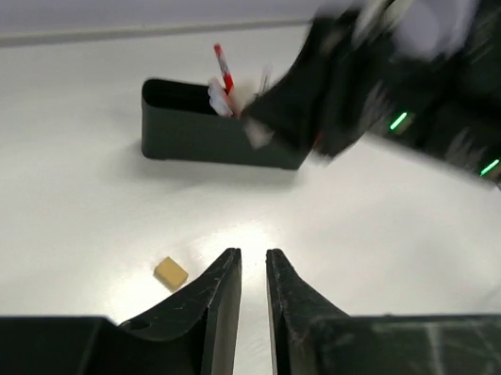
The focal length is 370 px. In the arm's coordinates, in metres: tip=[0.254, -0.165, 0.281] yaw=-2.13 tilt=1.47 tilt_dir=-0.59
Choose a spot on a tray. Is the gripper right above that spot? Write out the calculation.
Tray: at (212, 135)
Going straight down, the gripper lands at: (177, 373)
Error right in the image ≈ 0.003 m
Error up in the image ≈ 0.265 m
Image right, in the arm's axes = (cos(yaw), sin(yaw)) = (cos(-2.13), sin(-2.13)) = (-0.531, -0.848)
Image up, in the arm's axes = (-sin(yaw), cos(yaw)) = (0.848, -0.531)
Move = error right * image right + error up * image up = 0.003 * (-0.531, -0.848) + 0.265 * (0.848, -0.531) = (0.223, -0.143) m
Goal = tip + move = (0.254, -0.165) + (0.223, -0.143) = (0.477, -0.308) m
Length of the move = sqrt(0.223^2 + (-0.143)^2) = 0.265 m
Lined up (within 0.02 m)? 0.265 >= 0.02, so no
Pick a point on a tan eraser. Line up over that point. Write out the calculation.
Tan eraser: at (172, 272)
Going straight down, the gripper lands at: (177, 373)
Error right in the image ≈ -0.019 m
Error up in the image ≈ 0.102 m
Image right, in the arm's axes = (cos(yaw), sin(yaw)) = (cos(-2.13), sin(-2.13)) = (-0.531, -0.848)
Image up, in the arm's axes = (-sin(yaw), cos(yaw)) = (0.848, -0.531)
Move = error right * image right + error up * image up = -0.019 * (-0.531, -0.848) + 0.102 * (0.848, -0.531) = (0.097, -0.038) m
Goal = tip + move = (0.254, -0.165) + (0.097, -0.038) = (0.351, -0.203) m
Length of the move = sqrt(0.097^2 + (-0.038)^2) = 0.104 m
Lined up already (within 0.02 m)? 0.104 >= 0.02, so no
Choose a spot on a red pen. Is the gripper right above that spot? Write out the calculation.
Red pen: at (224, 68)
Going straight down, the gripper lands at: (177, 373)
Error right in the image ≈ 0.001 m
Error up in the image ≈ 0.319 m
Image right, in the arm's axes = (cos(yaw), sin(yaw)) = (cos(-2.13), sin(-2.13)) = (-0.531, -0.848)
Image up, in the arm's axes = (-sin(yaw), cos(yaw)) = (0.848, -0.531)
Move = error right * image right + error up * image up = 0.001 * (-0.531, -0.848) + 0.319 * (0.848, -0.531) = (0.270, -0.170) m
Goal = tip + move = (0.254, -0.165) + (0.270, -0.170) = (0.524, -0.335) m
Length of the move = sqrt(0.270^2 + (-0.170)^2) = 0.319 m
Lined up (within 0.02 m)? 0.319 >= 0.02, so no
